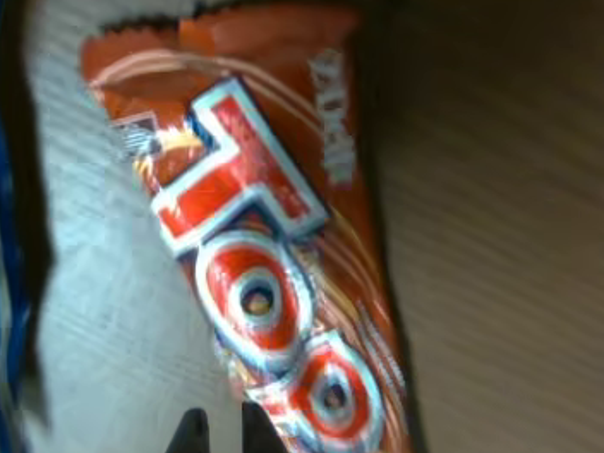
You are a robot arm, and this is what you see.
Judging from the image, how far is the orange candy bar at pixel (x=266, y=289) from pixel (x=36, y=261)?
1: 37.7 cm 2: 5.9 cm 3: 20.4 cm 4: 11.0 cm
2
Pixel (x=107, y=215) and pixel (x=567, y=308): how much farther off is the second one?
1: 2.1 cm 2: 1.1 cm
1
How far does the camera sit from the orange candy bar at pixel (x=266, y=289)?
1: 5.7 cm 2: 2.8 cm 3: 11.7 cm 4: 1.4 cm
3
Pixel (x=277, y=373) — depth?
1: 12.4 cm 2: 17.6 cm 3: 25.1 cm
1
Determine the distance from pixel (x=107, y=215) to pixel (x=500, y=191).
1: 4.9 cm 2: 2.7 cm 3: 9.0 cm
3
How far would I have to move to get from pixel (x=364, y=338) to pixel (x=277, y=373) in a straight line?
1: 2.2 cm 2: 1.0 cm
1
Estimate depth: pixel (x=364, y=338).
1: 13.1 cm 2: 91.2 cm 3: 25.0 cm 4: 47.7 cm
1
